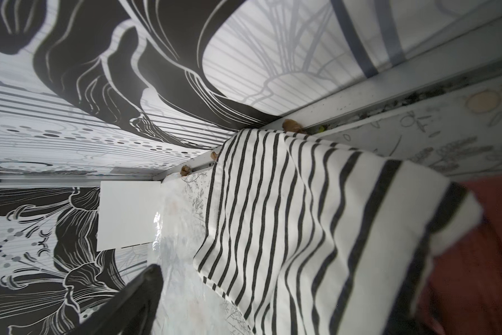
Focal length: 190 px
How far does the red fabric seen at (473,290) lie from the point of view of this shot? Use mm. 74
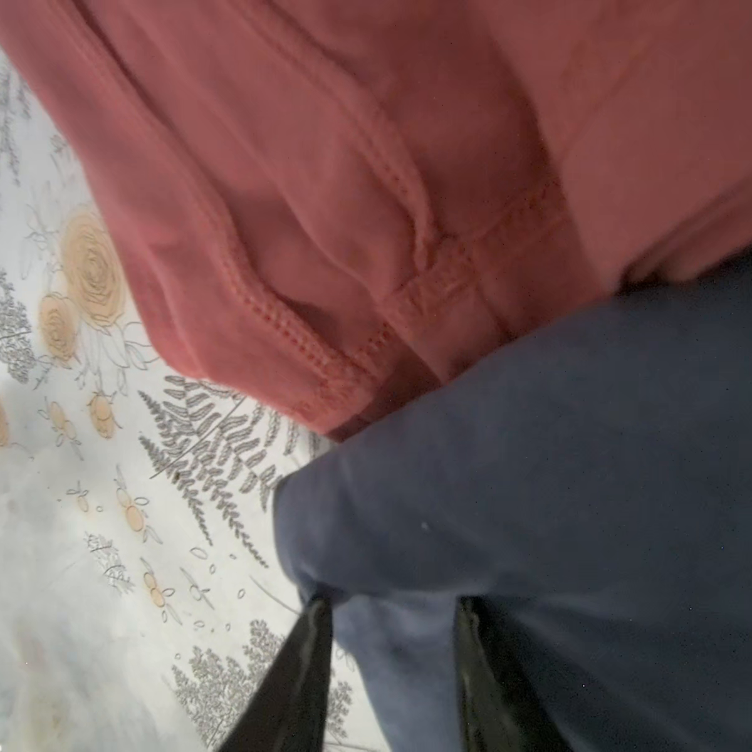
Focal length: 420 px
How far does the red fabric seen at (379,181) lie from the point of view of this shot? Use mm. 70
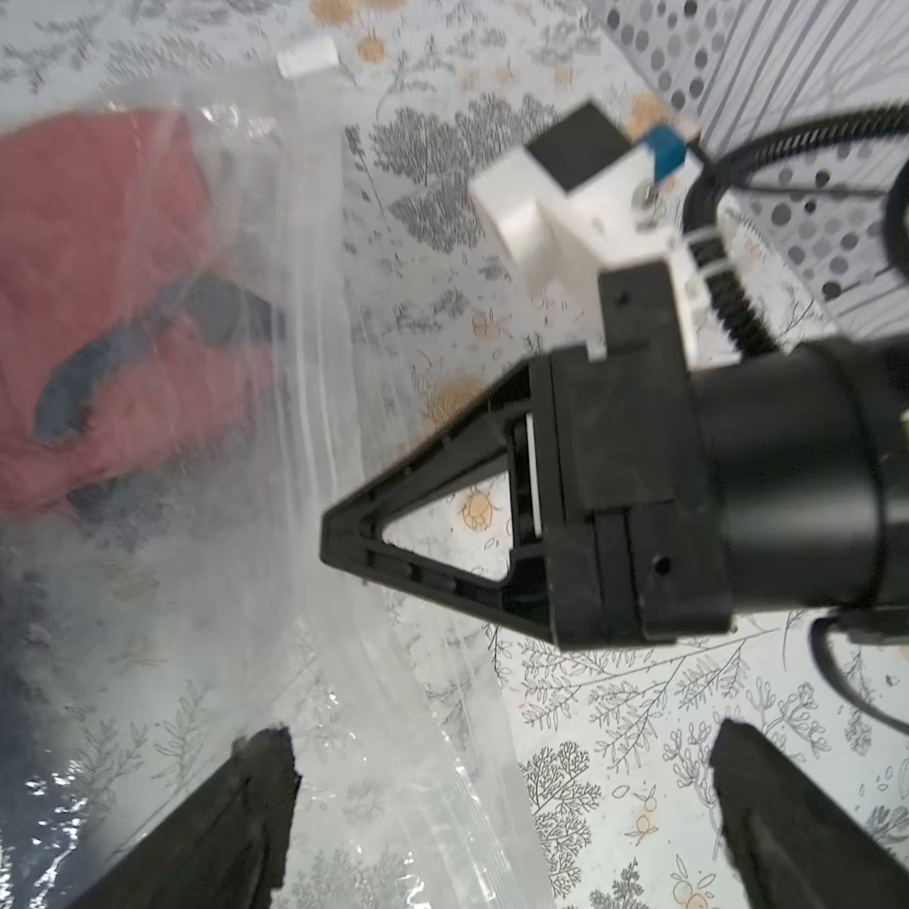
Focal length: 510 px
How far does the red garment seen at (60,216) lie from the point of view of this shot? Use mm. 265
